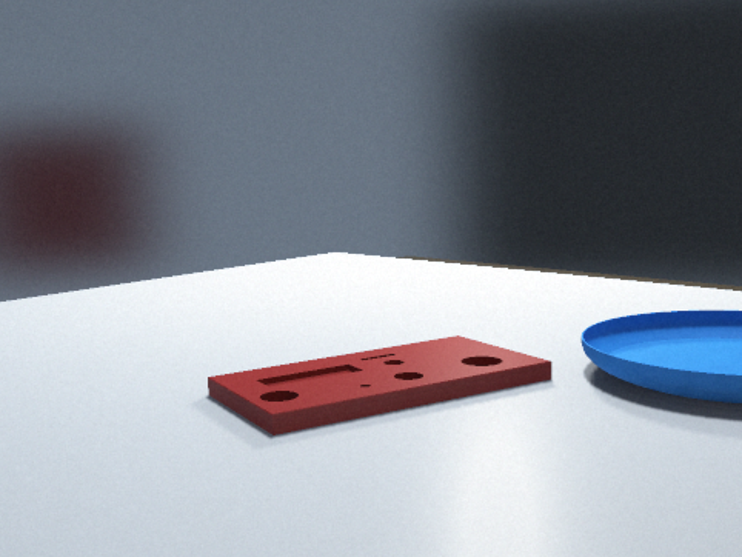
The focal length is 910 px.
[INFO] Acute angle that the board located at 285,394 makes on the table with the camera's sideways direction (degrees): 31
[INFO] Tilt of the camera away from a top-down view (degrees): 81
